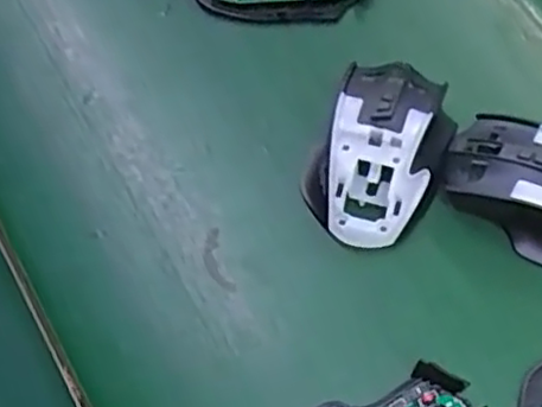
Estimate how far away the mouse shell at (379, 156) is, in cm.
42.2
